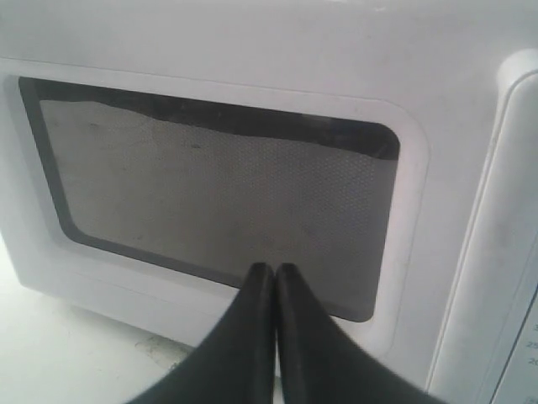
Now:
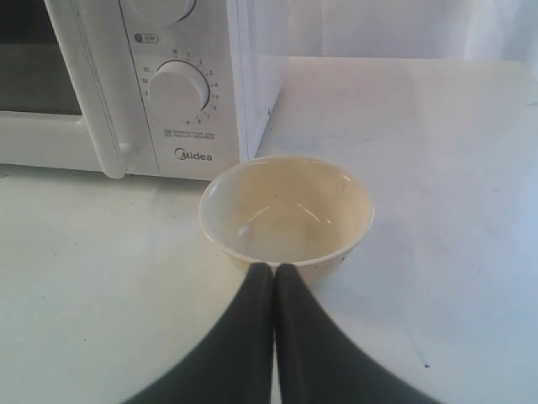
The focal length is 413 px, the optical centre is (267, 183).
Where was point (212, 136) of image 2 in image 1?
out of view
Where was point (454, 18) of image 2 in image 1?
out of view
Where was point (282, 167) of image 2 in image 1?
out of view
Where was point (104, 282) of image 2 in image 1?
out of view
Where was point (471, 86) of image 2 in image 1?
out of view
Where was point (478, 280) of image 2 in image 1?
out of view
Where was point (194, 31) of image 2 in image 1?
out of view
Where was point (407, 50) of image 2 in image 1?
out of view
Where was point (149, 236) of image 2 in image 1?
out of view
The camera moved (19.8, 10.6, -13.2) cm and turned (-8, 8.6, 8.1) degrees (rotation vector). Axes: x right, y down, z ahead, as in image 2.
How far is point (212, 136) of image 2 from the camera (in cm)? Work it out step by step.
In image 1: out of view, so can't triangulate
Depth by eye ≈ 37.7 cm
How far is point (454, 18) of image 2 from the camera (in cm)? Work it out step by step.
In image 1: out of view, so can't triangulate
Depth by eye ≈ 73.2 cm
